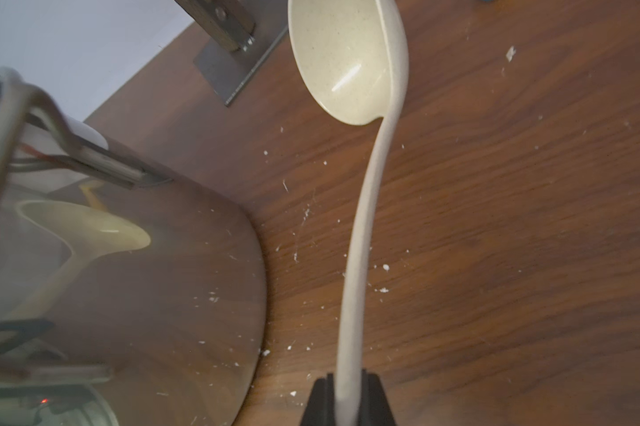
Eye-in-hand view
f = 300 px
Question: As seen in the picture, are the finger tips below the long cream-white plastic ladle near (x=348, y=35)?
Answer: yes

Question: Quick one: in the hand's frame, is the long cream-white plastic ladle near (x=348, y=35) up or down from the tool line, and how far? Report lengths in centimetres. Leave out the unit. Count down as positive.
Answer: -10.1

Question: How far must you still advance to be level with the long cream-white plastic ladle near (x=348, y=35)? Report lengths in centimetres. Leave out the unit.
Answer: 12.8

